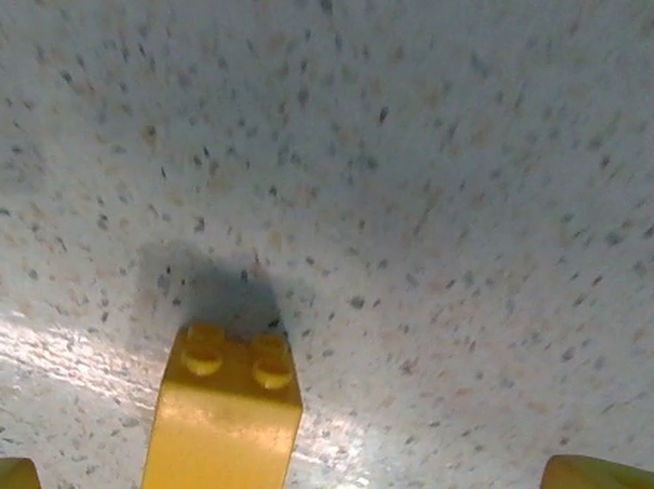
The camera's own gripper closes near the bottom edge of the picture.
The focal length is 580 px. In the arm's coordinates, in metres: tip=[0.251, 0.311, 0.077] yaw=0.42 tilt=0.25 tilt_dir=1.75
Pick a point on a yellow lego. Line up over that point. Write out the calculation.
Yellow lego: at (228, 411)
Where the gripper would land: (279, 396)
Offset right in the picture ≈ -0.012 m
Offset up in the picture ≈ -0.002 m
Picture right, in the arm's axes = (cos(yaw), sin(yaw)) = (cos(0.42), sin(0.42)) = (0.913, 0.408)
Picture up, in the arm's axes = (-sin(yaw), cos(yaw)) = (-0.408, 0.913)
Move = offset right × picture right + offset up × picture up = -0.012 × (0.913, 0.408) + (-0.002) × (-0.408, 0.913) = (-0.010, -0.007) m
Target = tip + move = (0.251, 0.311) + (-0.010, -0.007) = (0.241, 0.304) m
Distance to move = √((-0.010)² + (-0.007)²) = 0.012 m
Lined up before the move (within 0.02 m)? 0.012 < 0.02, so yes
